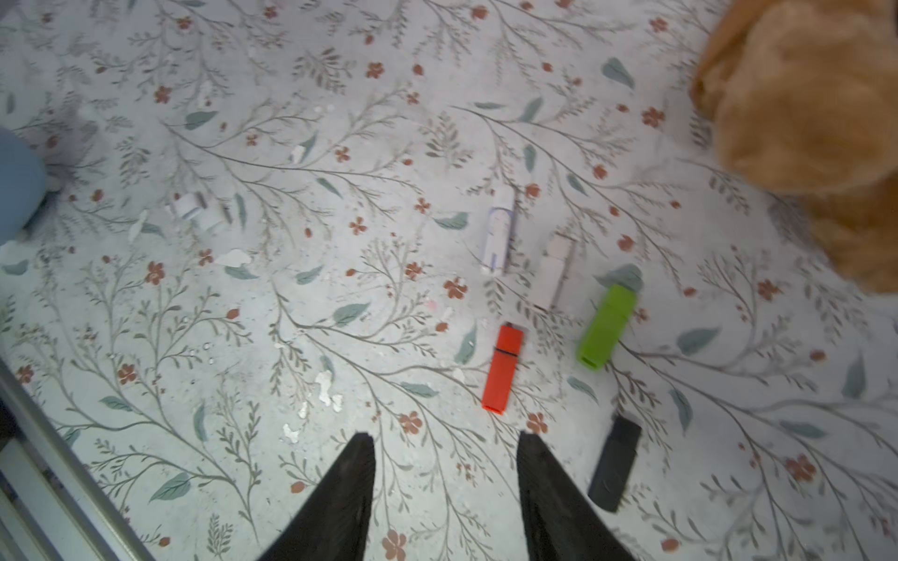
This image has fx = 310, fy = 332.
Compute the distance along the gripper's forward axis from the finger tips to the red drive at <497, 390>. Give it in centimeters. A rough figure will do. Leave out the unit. 10
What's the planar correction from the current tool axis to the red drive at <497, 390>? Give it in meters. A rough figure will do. 0.03 right, 0.07 down
